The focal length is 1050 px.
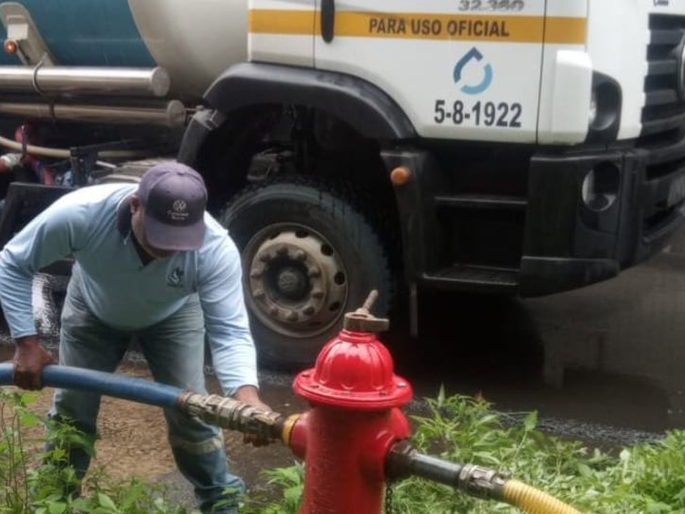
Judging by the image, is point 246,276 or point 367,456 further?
point 246,276

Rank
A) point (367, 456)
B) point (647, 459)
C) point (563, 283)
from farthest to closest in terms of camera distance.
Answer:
point (563, 283)
point (647, 459)
point (367, 456)

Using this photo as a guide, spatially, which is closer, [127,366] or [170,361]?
[170,361]

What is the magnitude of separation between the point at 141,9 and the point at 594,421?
314 centimetres

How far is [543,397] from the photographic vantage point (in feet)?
16.9

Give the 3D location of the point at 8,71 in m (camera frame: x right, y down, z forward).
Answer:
(-1.98, -1.10, 6.22)

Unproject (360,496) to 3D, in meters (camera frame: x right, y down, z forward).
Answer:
(0.04, 0.51, 2.24)

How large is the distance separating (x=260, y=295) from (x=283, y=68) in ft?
3.81

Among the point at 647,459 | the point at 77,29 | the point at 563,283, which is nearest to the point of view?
the point at 647,459

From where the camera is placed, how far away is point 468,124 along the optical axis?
15.7 feet

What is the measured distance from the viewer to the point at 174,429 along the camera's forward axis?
357 centimetres

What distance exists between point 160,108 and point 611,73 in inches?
102

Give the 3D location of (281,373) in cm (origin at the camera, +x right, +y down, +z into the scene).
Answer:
(-32, 62, 557)

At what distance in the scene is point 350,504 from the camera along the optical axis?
7.32ft

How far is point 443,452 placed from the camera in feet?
12.6

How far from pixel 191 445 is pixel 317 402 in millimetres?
1502

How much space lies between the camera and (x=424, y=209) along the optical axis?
16.1 ft

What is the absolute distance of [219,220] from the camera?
5.59 m

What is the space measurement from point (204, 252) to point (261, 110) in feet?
7.50

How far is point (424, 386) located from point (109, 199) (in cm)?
244

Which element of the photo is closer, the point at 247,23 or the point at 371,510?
the point at 371,510

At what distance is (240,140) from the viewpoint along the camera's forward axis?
561 cm

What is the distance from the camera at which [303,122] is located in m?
5.47
